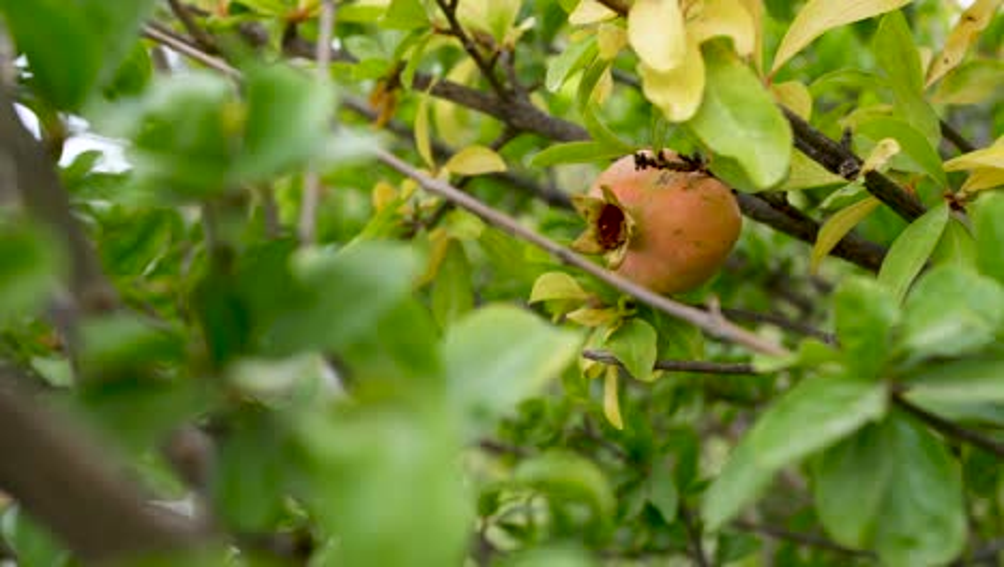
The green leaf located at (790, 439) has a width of 0.021 metres.
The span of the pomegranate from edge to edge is 0.067 metres.
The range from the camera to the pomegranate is 0.911 metres.
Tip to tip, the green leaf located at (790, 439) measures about 0.078 metres.
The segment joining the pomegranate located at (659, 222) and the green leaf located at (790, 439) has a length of 0.277 metres.
